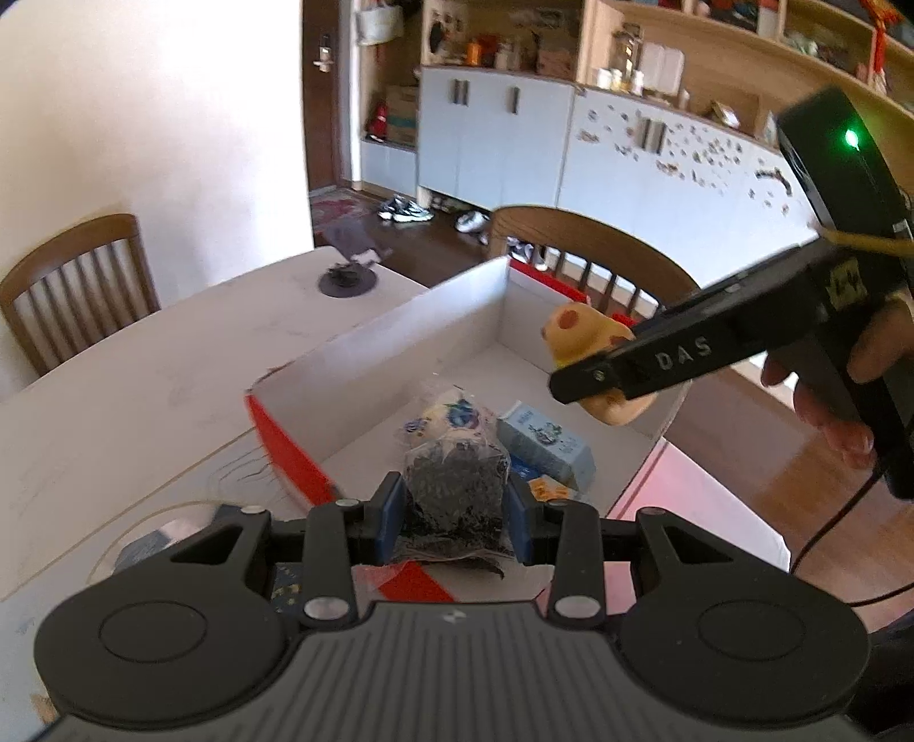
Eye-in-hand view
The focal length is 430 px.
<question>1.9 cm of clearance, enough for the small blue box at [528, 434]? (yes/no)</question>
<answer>no</answer>
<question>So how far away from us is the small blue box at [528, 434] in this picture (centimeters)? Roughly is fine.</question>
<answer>The distance from the camera to the small blue box at [528, 434] is 34 cm.</answer>
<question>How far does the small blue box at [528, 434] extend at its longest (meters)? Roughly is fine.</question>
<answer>The longest measurement of the small blue box at [528, 434] is around 0.10 m.</answer>
